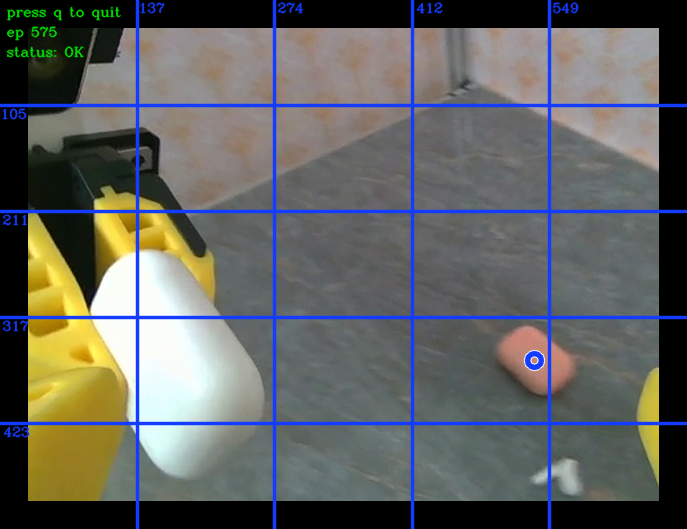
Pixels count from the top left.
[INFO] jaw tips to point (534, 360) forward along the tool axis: 0.258 m
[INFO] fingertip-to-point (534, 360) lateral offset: 0.128 m right
